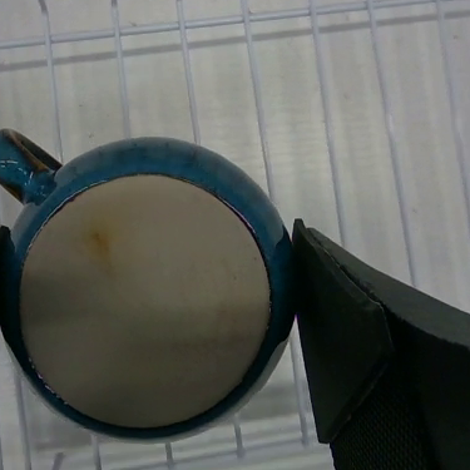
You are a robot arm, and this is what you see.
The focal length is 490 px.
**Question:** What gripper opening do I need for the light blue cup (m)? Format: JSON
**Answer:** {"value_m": 0.074}

